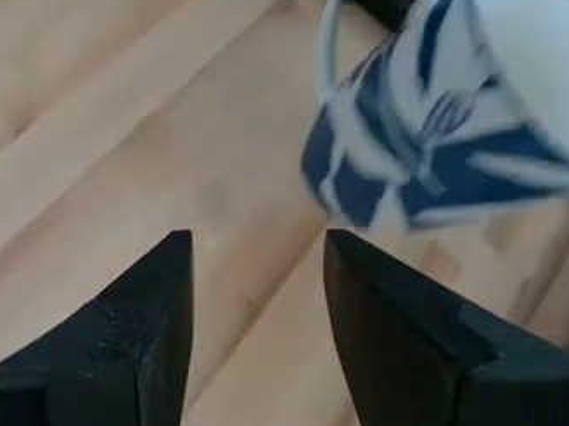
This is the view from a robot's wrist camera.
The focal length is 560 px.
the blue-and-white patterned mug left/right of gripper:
Right.
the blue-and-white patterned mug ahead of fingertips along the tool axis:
6.6 cm.
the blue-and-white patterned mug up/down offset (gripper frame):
0.5 cm up.
